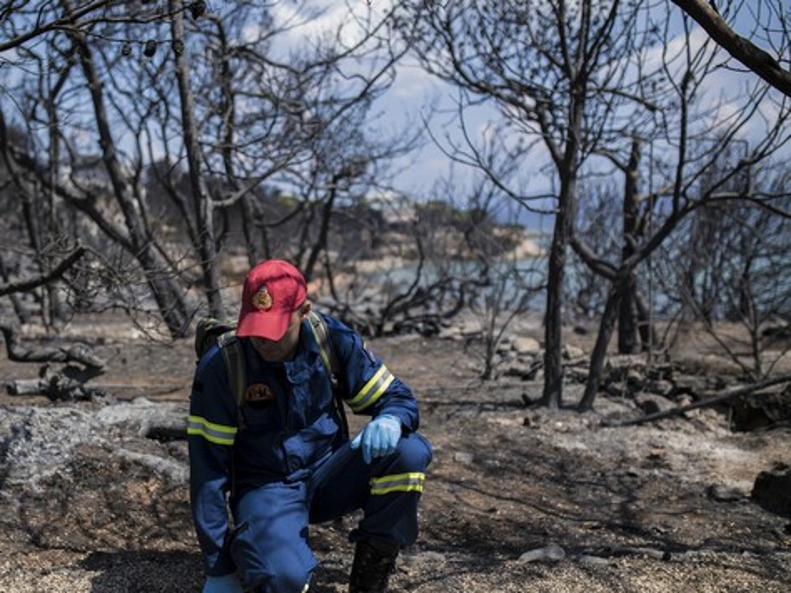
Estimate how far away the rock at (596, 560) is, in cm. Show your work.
Opposite edges: (578, 559), (610, 563)
True size ≈ 12.5 cm
Size in pixels = √((610 − 578)² + (563 − 559)²) = 32 px
Focal length ≈ 890 px
Distance from the camera = focal length × true size / size in pixels = 890 × 12.5 / 32 = 347.7 cm
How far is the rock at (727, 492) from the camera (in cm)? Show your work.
Opposite edges: (706, 492), (747, 494)
True size ≈ 20.6 cm
Size in pixels = √((747 − 706)² + (494 − 492)²) = 41 px
Distance from the camera = focal length × true size / size in pixels = 890 × 20.6 / 41 = 447.2 cm
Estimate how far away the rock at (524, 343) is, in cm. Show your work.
Opposite edges: (511, 344), (540, 347)
True size ≈ 33.5 cm
Size in pixels = √((540 − 511)² + (347 − 344)²) = 29 px
Distance from the camera = focal length × true size / size in pixels = 890 × 33.5 / 29 = 1028.1 cm
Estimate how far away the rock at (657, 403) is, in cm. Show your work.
Opposite edges: (635, 401), (675, 405)
True size ≈ 29.6 cm
Size in pixels = √((675 − 635)² + (405 − 401)²) = 40 px
Distance from the camera = focal length × true size / size in pixels = 890 × 29.6 / 40 = 658.6 cm
